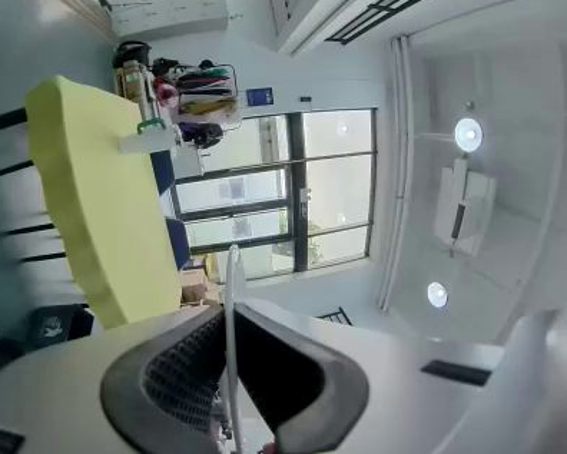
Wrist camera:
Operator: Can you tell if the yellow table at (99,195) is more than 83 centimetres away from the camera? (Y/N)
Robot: N
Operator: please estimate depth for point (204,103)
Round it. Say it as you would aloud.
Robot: two hundred fifty-two centimetres
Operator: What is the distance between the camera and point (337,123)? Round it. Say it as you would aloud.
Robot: four hundred four centimetres
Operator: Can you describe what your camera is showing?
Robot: It's a sideways view of a room with a yellow-topped table, a rack of colorful items, large dark-framed windows, and a dark gripper in the foreground.
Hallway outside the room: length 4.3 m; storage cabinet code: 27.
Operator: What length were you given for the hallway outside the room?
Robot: The hallway's length was given as 4.3 m.
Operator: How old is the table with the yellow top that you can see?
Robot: I can't tell the table's age from this photo.
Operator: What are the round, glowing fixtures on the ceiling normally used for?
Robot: Lighting the room
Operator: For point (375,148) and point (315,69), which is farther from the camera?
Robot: point (375,148)
